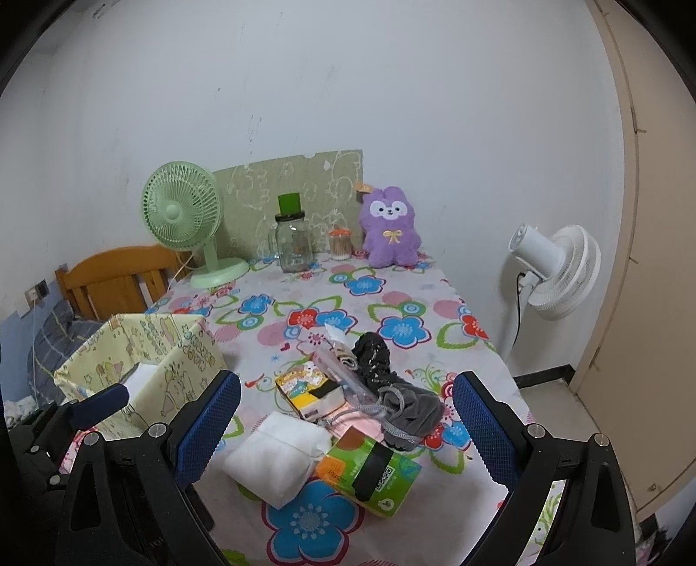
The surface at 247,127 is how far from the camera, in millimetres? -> 599 mm
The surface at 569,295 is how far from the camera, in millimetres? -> 492 mm
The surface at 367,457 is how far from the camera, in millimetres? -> 187 mm
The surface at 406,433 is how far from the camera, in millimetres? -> 210 mm
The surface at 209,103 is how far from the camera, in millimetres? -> 551 mm
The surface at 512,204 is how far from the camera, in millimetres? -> 680 mm
